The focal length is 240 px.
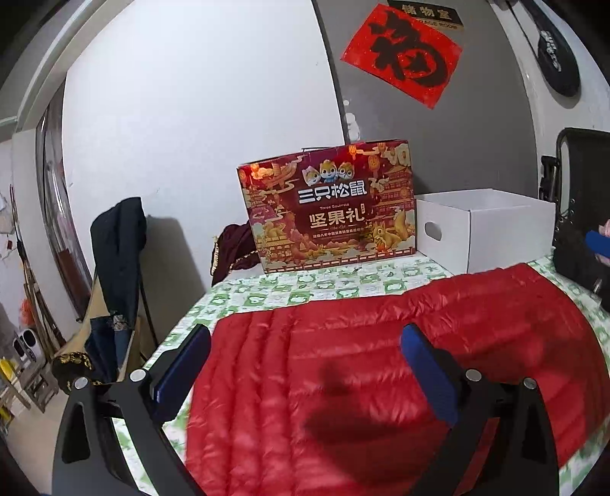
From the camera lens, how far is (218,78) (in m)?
0.549

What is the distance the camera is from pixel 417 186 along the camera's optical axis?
0.638 meters

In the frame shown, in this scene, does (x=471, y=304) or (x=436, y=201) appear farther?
(x=436, y=201)

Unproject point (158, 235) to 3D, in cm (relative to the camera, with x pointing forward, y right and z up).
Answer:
(80.8, -59.5, 9.5)

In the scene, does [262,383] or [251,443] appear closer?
[251,443]

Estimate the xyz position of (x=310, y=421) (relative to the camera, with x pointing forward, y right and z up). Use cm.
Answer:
(14.9, 0.3, -12.3)

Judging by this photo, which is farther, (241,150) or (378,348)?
(241,150)

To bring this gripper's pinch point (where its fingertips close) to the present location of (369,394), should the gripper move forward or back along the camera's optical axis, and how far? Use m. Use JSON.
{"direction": "forward", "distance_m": 0.029}

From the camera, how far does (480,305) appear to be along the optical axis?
19.8cm

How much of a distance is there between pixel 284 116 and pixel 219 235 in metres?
0.422

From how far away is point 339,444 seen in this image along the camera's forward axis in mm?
129

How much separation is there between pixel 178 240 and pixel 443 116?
1013mm

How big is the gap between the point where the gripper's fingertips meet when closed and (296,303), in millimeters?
303

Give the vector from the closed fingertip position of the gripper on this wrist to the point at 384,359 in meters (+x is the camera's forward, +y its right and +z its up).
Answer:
(0.052, 0.067, -0.051)

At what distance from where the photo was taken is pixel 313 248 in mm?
546

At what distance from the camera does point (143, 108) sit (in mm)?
601

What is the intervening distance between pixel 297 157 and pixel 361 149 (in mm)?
135

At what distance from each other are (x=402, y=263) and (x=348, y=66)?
585mm

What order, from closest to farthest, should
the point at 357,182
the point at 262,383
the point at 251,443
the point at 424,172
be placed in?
1. the point at 251,443
2. the point at 262,383
3. the point at 357,182
4. the point at 424,172

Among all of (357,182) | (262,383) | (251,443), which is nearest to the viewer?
(251,443)

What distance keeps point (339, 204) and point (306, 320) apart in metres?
0.322

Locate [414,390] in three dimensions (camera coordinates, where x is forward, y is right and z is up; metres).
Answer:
(0.149, 0.084, -0.102)

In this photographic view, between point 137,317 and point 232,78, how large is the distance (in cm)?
79.8

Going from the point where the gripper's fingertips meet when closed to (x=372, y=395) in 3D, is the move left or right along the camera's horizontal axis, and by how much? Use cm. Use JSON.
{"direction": "right", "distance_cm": 5.2}

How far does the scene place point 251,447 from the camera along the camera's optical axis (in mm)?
136

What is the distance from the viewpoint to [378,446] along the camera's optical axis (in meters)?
0.121

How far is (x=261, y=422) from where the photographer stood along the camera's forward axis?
154 mm
